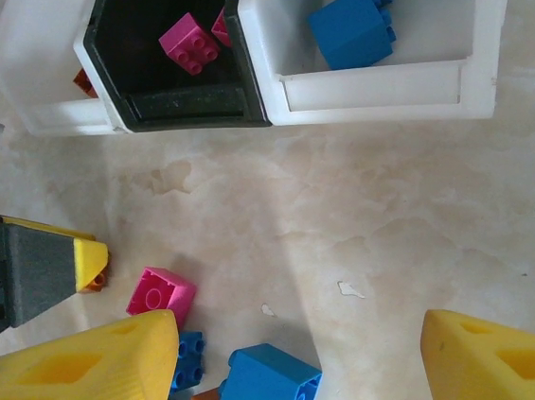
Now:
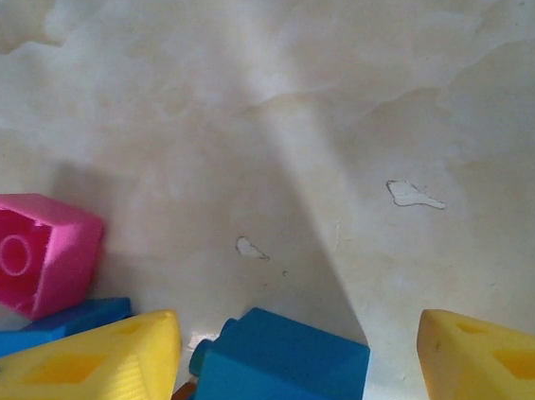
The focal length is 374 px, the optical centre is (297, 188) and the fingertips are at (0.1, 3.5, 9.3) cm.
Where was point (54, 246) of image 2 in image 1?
[174, 296]
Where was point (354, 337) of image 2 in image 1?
[314, 364]
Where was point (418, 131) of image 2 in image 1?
[354, 257]
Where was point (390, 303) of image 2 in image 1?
[334, 347]
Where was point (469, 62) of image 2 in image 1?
[379, 226]
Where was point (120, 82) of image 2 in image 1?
[216, 215]
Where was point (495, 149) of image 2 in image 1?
[390, 271]
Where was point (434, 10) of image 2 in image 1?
[366, 199]
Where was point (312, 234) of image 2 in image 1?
[299, 306]
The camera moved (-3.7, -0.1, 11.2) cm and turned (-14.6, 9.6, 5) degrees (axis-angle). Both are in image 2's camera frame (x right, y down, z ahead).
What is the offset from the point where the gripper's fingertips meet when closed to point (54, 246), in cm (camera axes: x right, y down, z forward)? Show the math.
Same point in image 1: (174, 296)
Lens distortion: small
Without the rotation = (174, 296) rotated by (14.6, -9.6, -5) degrees = (113, 215)
Disparity in x = 113 - 54 = 59 px
Pixels from centre = 113 - 297 = -184 px
Depth = (focal length × move right - pixels from centre × move ahead) / disparity = (374 × (-3.7) - (-184) × 11.2) / 59 = (-1383.8 - (-2060.8)) / 59 = 677 / 59 = 11.5 cm
Right of the camera = (x - centre x) × depth / focal length = (54 - 297) × 11.5 / 374 = -7.5 cm
Down from the camera = (y - centre y) × depth / focal length = (246 - 188) × 11.5 / 374 = 1.8 cm
From the fingertips = (right, down, depth) - fingertips = (-7.5, 1.8, 11.5) - (0.1, 3.5, 9.3) = (-7.6, -1.7, 2.2) cm
If I closed now, would that point be between the fingertips? no
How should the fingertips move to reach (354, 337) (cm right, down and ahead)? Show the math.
Same point in image 1: (314, 364)
Lens distortion: small
Without the rotation = (314, 364) rotated by (14.6, -9.6, -5) degrees = (262, 259)
Disparity in x = 262 - 354 = -92 px
Pixels from centre = 262 - 297 = -35 px
Depth = (focal length × move right - pixels from centre × move ahead) / disparity = (374 × (-3.7) - (-35) × 11.2) / (-92) = (-1383.8 - (-392)) / (-92) = -991.8 / (-92) = 10.8 cm
Right of the camera = (x - centre x) × depth / focal length = (354 - 297) × 10.8 / 374 = 1.6 cm
Down from the camera = (y - centre y) × depth / focal length = (337 - 188) × 10.8 / 374 = 4.3 cm
From the fingertips = (right, down, depth) - fingertips = (1.6, 4.3, 10.8) - (0.1, 3.5, 9.3) = (1.5, 0.8, 1.5) cm
If I closed now, would that point be between the fingertips? maybe
